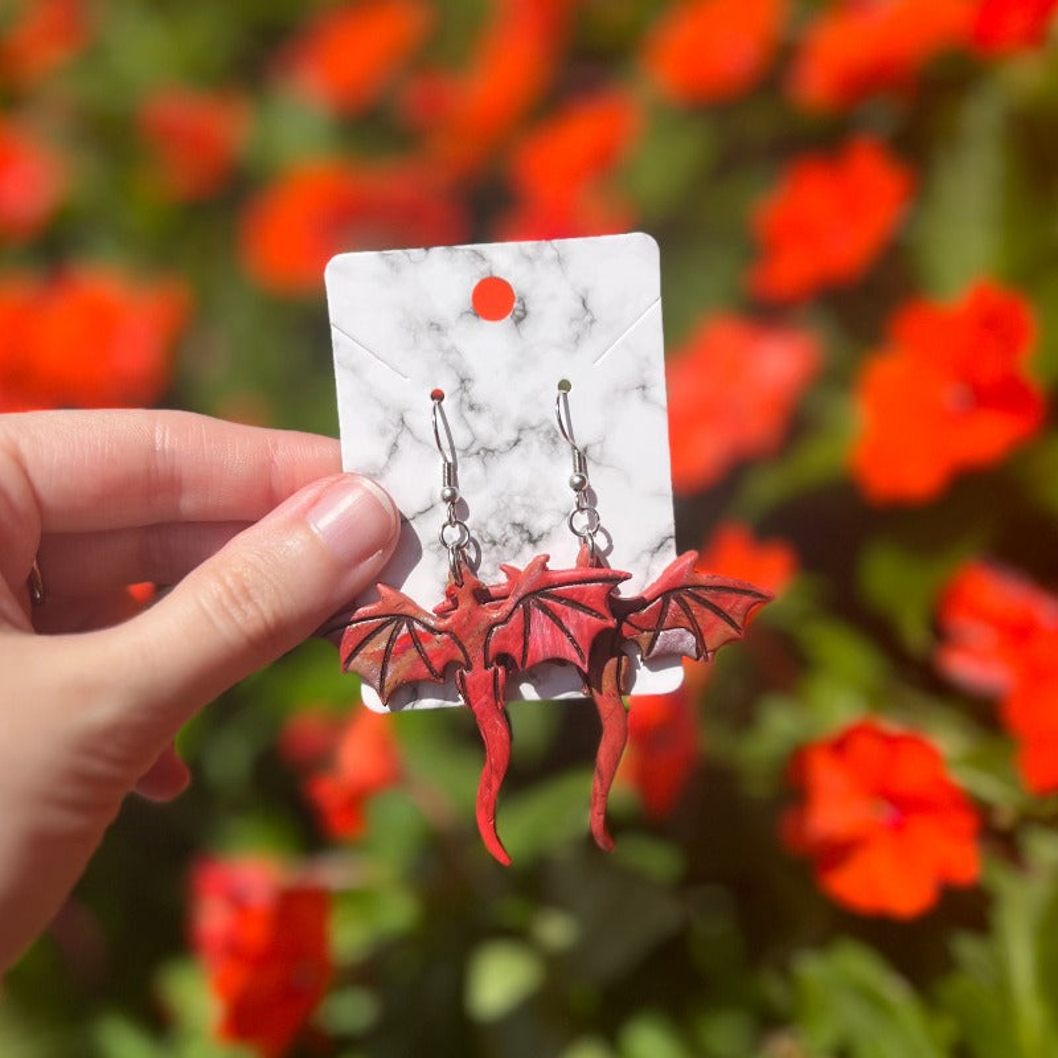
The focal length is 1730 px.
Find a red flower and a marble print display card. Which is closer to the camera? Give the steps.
Red flower: pixel (944, 393), depth ≈ 39.3 cm
Marble print display card: pixel (509, 411), depth ≈ 30.0 cm
Depths: 30.0 < 39.3
Closer to the camera: marble print display card
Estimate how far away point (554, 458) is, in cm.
30.0
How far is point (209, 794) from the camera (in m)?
0.47
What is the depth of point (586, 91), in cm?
58.3
